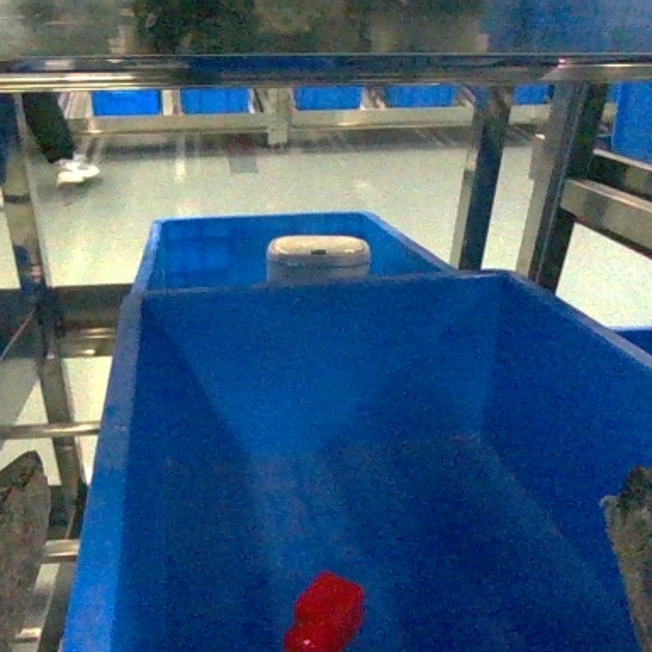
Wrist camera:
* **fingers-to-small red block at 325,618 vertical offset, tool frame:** 29.9 centimeters down.
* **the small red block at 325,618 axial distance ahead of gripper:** 19.8 centimeters.
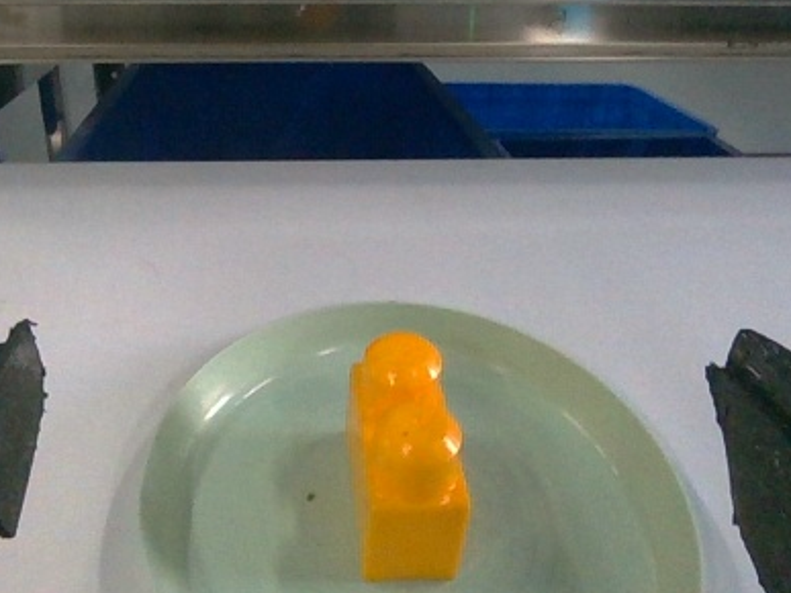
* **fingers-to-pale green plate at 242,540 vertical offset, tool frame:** 16.9 centimeters down.
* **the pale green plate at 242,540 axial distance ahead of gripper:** 10.2 centimeters.
